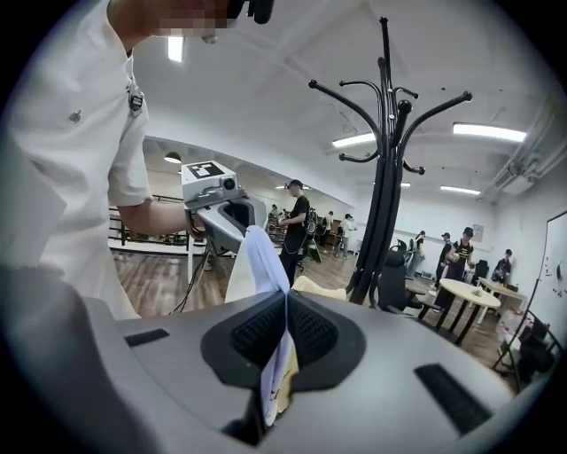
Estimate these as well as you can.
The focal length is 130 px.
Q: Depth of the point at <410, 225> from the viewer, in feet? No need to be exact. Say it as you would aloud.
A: thirteen feet
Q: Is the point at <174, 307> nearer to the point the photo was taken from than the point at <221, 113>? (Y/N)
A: Y
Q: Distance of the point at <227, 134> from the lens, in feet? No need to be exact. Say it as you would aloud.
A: eight feet
